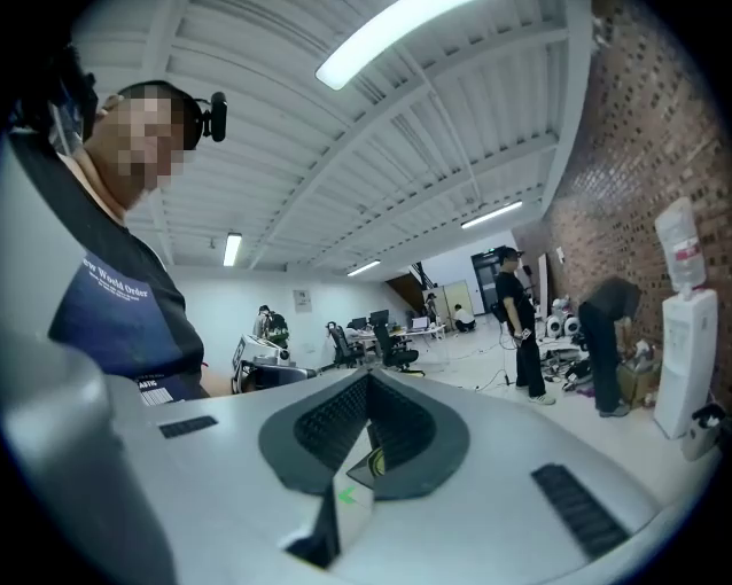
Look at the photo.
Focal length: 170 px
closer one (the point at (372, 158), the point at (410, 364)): point at (372, 158)
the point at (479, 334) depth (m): 4.17
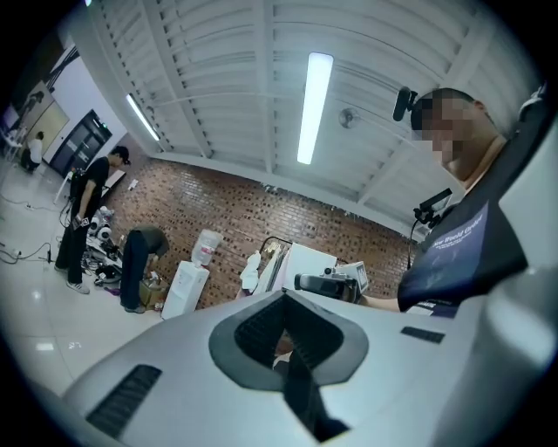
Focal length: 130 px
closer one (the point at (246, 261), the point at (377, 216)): point at (246, 261)
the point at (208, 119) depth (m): 1.69
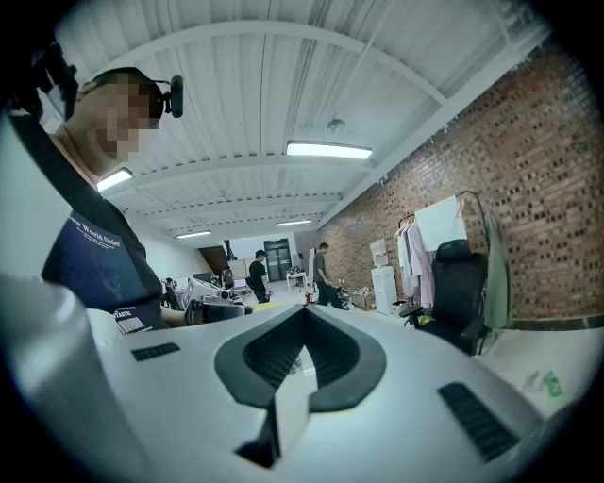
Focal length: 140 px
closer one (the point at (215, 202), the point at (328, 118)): point at (328, 118)
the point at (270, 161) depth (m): 1.98
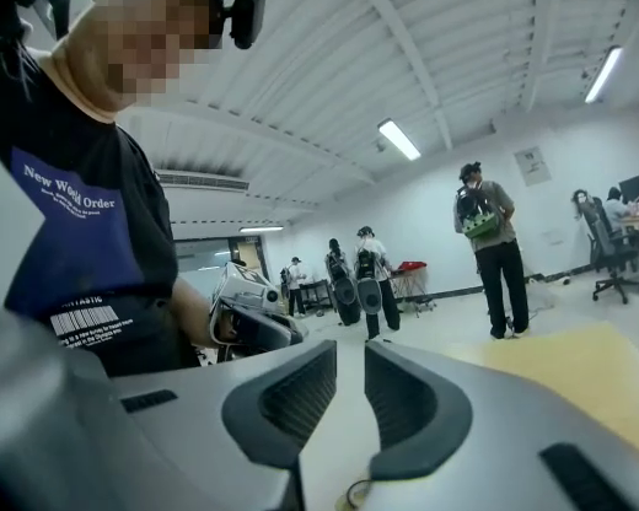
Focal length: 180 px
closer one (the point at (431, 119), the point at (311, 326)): point at (431, 119)
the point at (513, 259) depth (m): 1.01
